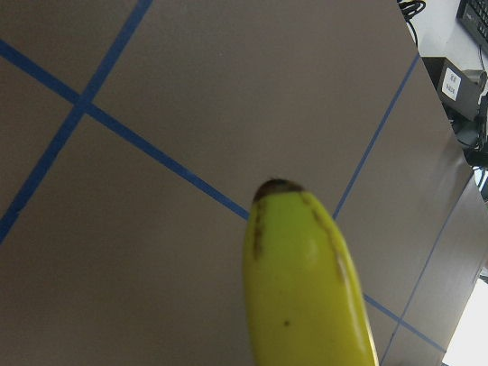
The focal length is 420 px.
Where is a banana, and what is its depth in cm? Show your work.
Position in the image: (309, 331)
Opposite edges: (248, 319), (362, 300)
Size in the image = √((362 - 248)² + (319 - 300)²) = 116 px
Actual size ≈ 3.9 cm
Distance = focal length · actual size / size in the image = 420 · 3.9 / 116 = 14.1 cm
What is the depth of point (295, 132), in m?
0.55
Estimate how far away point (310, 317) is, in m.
0.13
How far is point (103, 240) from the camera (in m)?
0.40
